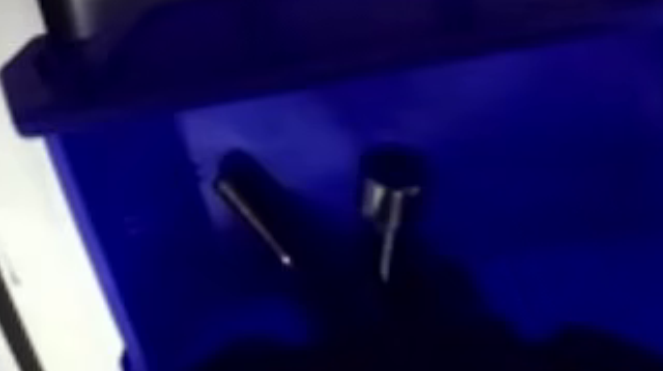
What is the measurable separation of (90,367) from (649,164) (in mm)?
187

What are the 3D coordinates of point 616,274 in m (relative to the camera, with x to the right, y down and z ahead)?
(0.080, 0.025, 0.213)

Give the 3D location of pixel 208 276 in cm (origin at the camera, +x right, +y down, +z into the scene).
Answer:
(-3.4, 2.6, 22.1)

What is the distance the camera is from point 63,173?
0.18 metres

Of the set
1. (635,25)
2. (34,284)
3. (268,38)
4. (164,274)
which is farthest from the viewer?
(34,284)

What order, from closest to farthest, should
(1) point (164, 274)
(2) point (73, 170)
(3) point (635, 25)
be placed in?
(3) point (635, 25) → (2) point (73, 170) → (1) point (164, 274)

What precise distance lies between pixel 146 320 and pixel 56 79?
0.257 ft

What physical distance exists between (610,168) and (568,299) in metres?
0.04

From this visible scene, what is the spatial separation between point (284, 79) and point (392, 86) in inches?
3.10

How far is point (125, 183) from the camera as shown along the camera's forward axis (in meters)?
0.19

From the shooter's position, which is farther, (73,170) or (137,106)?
(73,170)

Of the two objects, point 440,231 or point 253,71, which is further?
point 440,231

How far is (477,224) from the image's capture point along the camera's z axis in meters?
0.22

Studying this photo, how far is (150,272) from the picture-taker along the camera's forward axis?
0.668 feet

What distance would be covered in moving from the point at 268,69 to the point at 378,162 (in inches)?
1.64

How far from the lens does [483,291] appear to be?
0.22m

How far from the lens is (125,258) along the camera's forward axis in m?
0.20

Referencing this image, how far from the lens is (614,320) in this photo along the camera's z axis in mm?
197

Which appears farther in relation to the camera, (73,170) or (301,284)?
(301,284)

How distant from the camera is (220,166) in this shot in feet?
0.70

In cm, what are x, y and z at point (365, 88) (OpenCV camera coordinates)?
(0.9, -2.5, 20.5)

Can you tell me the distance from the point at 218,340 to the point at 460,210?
0.08 metres

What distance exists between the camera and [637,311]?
0.20 metres
